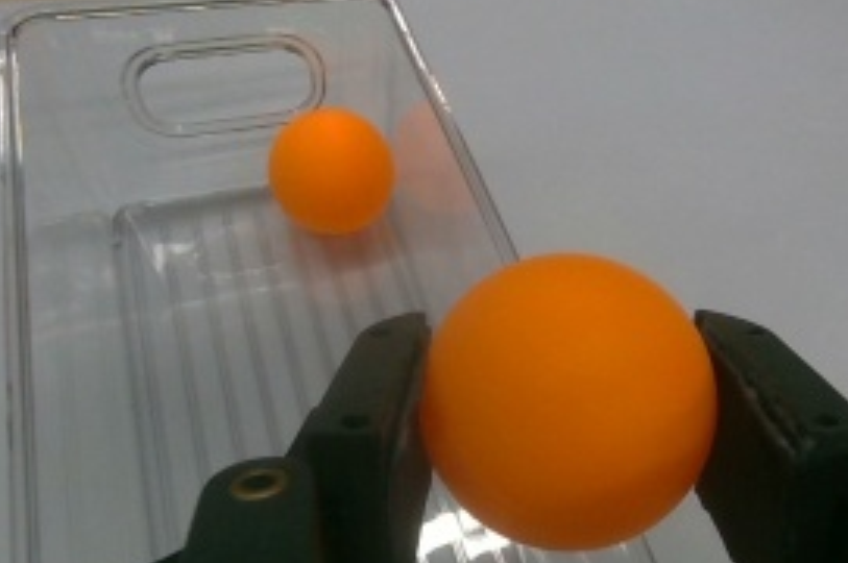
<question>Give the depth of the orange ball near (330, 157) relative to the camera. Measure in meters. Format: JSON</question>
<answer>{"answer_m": 0.206}</answer>
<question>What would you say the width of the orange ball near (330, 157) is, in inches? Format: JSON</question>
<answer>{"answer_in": 1.5}</answer>
